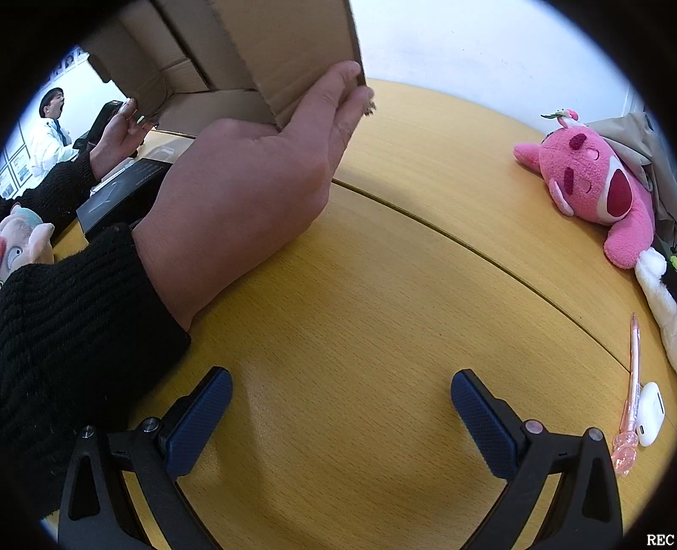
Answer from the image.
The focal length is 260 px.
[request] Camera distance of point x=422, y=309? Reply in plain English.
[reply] 14.3 centimetres, roughly.
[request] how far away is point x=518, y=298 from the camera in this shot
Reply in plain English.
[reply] About 14.7 centimetres from the camera.
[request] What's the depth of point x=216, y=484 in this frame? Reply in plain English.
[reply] Somewhere near 8.6 centimetres.
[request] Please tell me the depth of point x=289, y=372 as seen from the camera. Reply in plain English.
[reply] About 12.2 centimetres from the camera.
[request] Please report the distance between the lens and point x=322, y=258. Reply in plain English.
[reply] Roughly 16.5 centimetres.
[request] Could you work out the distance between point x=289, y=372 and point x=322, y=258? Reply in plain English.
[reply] Close to 7.6 centimetres.
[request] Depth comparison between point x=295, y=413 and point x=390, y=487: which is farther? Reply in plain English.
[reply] Point x=295, y=413.
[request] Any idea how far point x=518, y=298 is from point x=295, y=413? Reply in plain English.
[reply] Somewhere around 15.5 centimetres.
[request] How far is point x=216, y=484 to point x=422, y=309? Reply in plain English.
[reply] That's roughly 14.2 centimetres.
